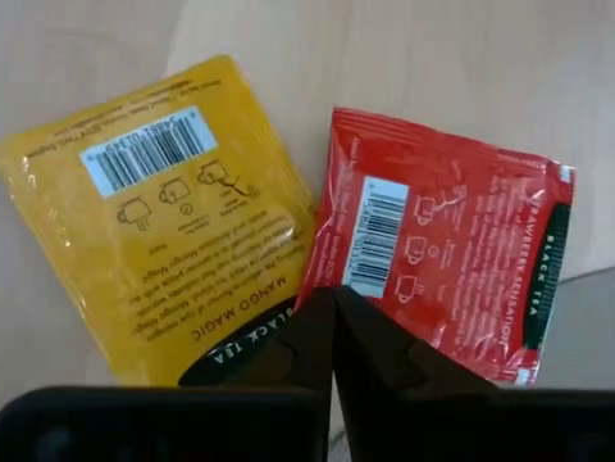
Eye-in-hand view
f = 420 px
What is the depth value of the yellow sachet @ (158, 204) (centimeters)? ~10.0 centimeters.
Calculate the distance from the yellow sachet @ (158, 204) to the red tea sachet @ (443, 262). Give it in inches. ~3.0 inches.
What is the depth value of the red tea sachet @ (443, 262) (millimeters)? ~115 millimeters.
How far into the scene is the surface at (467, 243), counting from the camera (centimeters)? ~11.6 centimeters.
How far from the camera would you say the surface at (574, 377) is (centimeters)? ~12.6 centimeters.
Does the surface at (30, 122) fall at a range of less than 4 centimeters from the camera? No.
